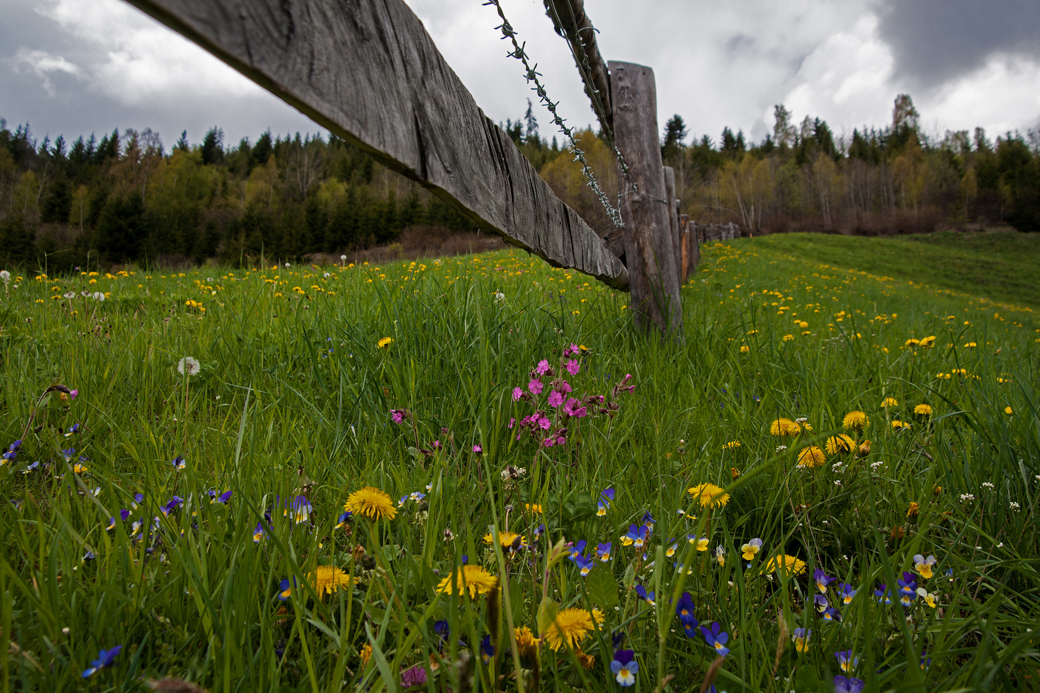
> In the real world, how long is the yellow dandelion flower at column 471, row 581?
Around 40 millimetres.
